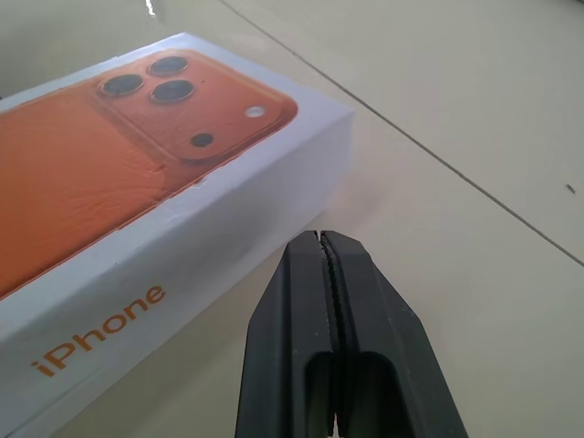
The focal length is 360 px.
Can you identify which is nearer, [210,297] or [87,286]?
[87,286]

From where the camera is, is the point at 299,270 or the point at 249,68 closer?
the point at 299,270

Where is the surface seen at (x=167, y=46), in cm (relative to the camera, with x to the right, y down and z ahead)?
(-5.0, -7.2, 14.8)

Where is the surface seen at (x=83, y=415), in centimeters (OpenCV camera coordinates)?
(-6.0, 5.8, 10.4)

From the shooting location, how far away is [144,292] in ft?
0.314

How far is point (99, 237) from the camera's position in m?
0.090

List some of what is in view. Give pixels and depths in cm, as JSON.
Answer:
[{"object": "cardboard", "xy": [275, 173], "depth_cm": 10.8}]

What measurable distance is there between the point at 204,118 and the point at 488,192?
133 mm

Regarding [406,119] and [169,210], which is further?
[406,119]

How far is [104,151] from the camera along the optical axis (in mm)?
110

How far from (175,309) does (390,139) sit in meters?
0.133

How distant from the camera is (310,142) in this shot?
0.113 metres

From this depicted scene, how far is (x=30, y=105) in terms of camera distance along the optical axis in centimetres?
12.3

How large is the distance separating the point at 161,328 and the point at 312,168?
0.070m

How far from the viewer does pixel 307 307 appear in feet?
0.213

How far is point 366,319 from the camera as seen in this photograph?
63mm

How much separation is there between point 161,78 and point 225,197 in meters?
0.066

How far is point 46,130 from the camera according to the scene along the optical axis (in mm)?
117
